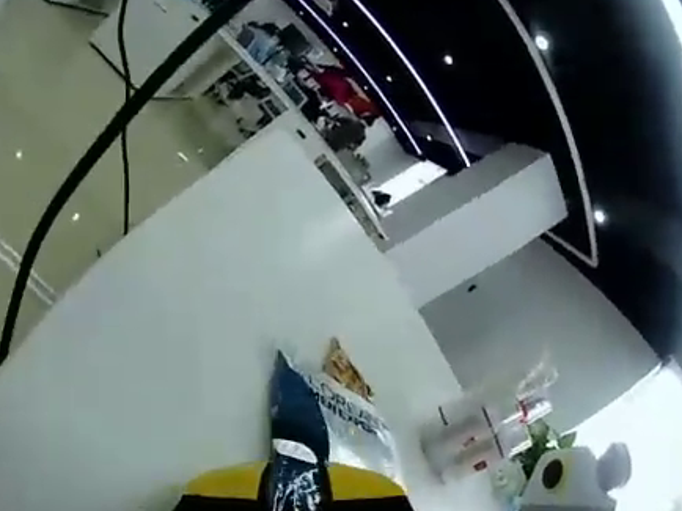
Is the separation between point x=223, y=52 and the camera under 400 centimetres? Yes.
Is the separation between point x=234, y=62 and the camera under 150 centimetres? No.
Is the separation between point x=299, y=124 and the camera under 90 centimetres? No.
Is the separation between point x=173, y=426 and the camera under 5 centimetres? No.
